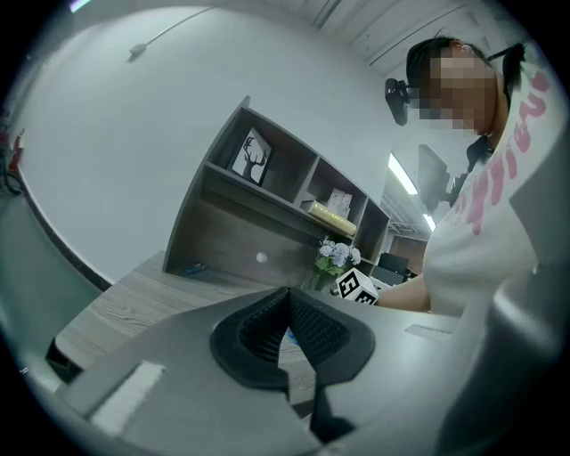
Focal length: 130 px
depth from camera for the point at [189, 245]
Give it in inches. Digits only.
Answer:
16.6
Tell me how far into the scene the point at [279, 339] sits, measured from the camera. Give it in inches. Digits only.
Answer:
3.5
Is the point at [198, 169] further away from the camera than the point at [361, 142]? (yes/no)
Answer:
no
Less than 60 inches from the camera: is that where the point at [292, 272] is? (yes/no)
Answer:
yes
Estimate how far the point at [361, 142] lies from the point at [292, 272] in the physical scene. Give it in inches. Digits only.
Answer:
34.8
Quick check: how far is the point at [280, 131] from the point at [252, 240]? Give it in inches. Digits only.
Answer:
16.3
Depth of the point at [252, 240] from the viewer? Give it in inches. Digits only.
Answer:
20.8
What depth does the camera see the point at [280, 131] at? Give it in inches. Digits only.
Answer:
15.5
